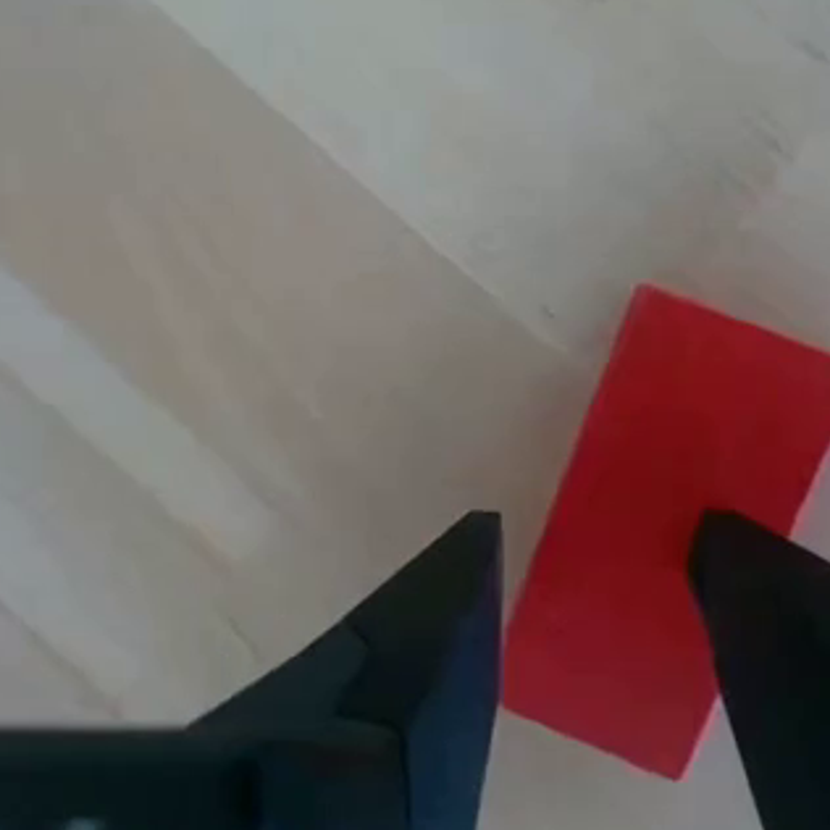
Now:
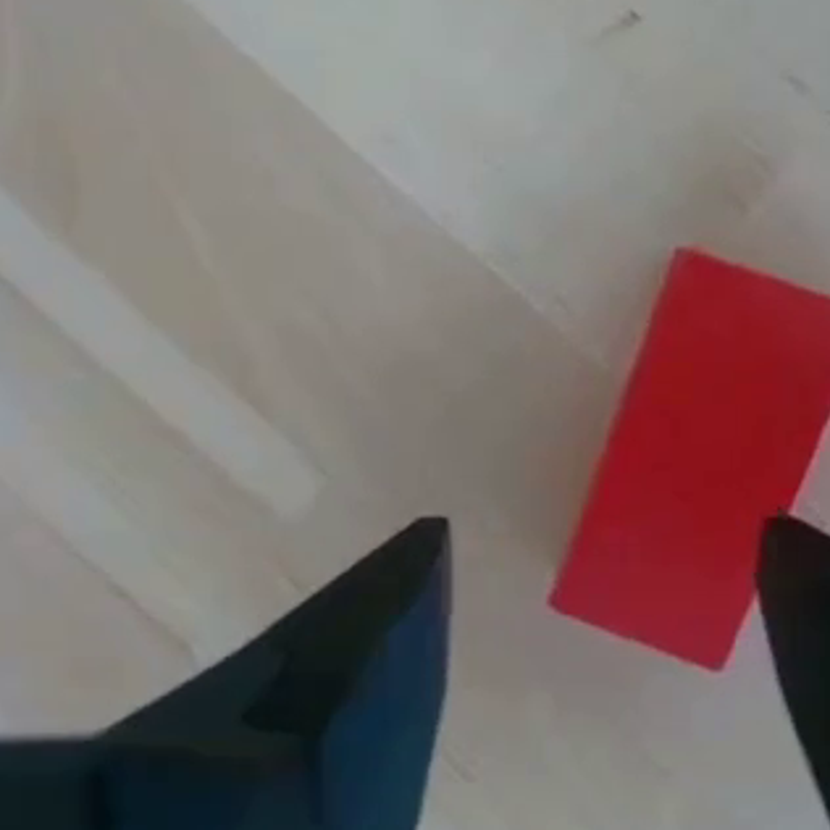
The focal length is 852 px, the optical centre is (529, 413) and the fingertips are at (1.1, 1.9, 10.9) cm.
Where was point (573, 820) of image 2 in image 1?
out of view
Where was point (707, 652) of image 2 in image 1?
[666, 757]
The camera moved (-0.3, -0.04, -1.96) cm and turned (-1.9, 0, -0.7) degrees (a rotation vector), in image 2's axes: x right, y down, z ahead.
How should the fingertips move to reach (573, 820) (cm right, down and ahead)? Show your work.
Match in image 1: out of view, so can't triangulate
Estimated depth ≈ 16.0 cm
Right of the camera = (x - centre x) × depth / focal length = (573 - 529) × 16.0 / 852 = 0.8 cm
Down from the camera = (y - centre y) × depth / focal length = (820 - 413) × 16.0 / 852 = 7.6 cm
From the fingertips = (right, down, depth) - fingertips = (0.8, 7.6, 16.0) - (1.1, 1.9, 10.9) = (-0.3, 5.7, 5.1) cm
Between the fingers? no
